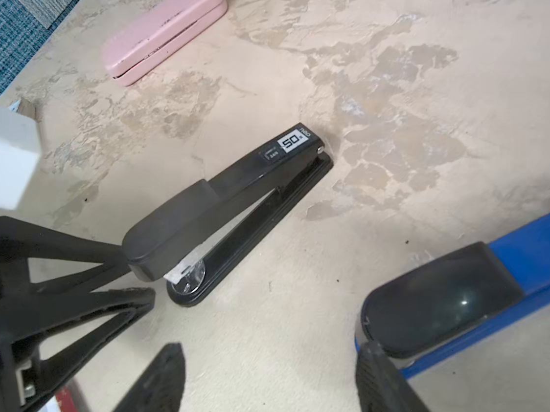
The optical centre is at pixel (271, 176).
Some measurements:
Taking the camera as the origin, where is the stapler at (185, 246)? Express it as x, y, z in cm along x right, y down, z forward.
-5.2, 3.9, 20.4
